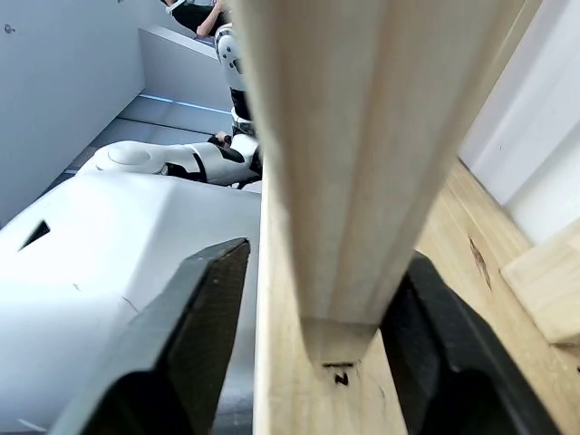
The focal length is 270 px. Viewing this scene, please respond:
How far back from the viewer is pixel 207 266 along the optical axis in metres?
0.069

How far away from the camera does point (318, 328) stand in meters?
0.075

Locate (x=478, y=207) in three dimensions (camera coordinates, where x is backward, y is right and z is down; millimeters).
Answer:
(-189, 122, -16)

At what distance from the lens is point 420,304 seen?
59mm

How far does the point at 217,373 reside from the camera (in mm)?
70

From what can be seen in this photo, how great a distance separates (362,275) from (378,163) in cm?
2.5

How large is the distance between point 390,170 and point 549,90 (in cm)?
17.8

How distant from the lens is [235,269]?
8.2 centimetres

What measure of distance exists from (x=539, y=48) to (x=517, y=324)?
0.523 feet

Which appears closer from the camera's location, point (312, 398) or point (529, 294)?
point (312, 398)

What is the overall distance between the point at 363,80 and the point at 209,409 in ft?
0.256

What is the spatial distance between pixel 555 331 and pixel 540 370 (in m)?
0.020

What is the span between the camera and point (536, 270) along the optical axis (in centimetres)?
14.2

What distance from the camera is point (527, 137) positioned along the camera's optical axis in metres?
0.166

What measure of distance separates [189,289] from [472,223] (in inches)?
7.30

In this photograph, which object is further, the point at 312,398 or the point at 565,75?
the point at 565,75

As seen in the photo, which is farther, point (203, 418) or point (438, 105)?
point (203, 418)

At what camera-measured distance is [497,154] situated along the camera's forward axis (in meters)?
0.186

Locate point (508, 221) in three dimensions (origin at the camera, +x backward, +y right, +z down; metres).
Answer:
(-0.173, 0.131, -0.006)

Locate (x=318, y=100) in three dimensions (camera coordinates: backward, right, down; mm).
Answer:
(-41, 3, -19)

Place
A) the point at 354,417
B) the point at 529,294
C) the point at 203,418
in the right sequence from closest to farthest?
the point at 203,418 < the point at 354,417 < the point at 529,294

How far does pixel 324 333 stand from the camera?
76mm

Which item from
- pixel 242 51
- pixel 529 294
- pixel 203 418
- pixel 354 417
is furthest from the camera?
pixel 529 294
